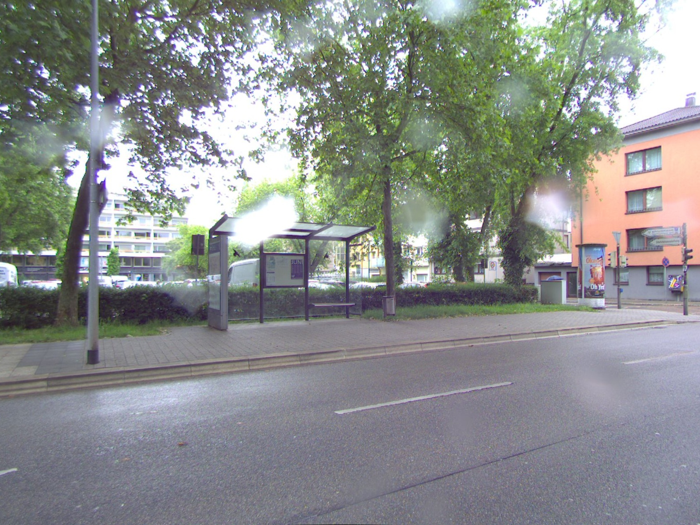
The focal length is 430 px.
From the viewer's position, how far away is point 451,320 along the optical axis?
12711mm

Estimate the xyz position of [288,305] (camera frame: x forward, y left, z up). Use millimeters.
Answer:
(15607, 2225, -1491)

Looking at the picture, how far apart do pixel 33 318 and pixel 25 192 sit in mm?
43321

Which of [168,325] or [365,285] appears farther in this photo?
[365,285]

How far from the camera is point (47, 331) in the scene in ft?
30.9

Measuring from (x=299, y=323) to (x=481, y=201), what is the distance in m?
21.9

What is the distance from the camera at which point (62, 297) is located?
10664 millimetres

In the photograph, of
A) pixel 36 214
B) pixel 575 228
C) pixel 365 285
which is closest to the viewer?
pixel 365 285

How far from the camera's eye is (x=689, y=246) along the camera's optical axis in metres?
29.5

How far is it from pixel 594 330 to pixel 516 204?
957cm

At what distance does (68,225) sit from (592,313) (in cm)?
1697

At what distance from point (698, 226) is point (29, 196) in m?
59.1

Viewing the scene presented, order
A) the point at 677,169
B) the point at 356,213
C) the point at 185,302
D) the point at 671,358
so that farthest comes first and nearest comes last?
the point at 677,169 > the point at 356,213 > the point at 185,302 > the point at 671,358

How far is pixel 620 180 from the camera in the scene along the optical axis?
109 ft

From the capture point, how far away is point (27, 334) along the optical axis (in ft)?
29.4

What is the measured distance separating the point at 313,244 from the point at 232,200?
9897mm

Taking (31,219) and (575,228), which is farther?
(31,219)

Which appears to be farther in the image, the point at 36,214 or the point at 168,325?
the point at 36,214

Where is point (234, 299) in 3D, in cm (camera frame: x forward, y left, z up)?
(1429, 387, -119)

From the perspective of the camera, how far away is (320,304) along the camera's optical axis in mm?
15892

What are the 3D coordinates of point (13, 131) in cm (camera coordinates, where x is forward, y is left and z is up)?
(818, 645, 241)

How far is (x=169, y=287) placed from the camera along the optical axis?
13.2 m

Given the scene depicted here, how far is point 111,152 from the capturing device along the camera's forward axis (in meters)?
18.1
